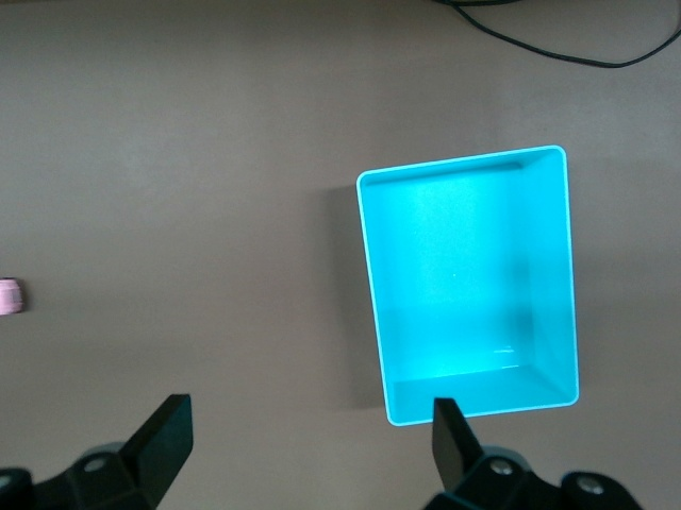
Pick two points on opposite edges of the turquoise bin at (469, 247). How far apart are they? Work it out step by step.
Real span ~ 25.7 cm
Edges: (372, 298), (571, 274)
Span in the image = sqrt((571 - 372)**2 + (298 - 274)**2) = 200 px
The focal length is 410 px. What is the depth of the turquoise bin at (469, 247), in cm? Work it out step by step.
Distance = focal length * real span / span in the image = 410 * 25.7 / 200 = 52.7 cm
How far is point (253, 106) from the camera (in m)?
0.565
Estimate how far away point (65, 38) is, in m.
0.558
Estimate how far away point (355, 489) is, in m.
0.644
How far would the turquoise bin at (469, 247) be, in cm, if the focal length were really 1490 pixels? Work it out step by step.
Distance = focal length * real span / span in the image = 1490 * 25.7 / 200 = 191.5 cm
